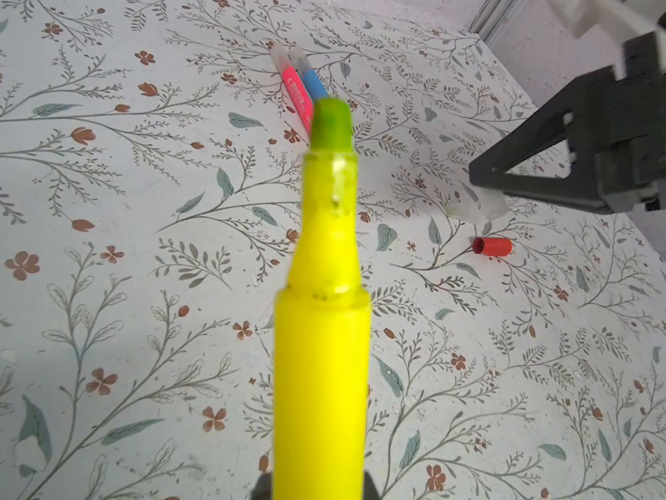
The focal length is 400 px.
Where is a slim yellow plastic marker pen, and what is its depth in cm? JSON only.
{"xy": [325, 301], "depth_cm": 5.7}
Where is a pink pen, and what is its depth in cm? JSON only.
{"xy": [293, 83], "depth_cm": 40.0}
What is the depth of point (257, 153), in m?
0.345
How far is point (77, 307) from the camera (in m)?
0.227
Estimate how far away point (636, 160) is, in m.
0.185
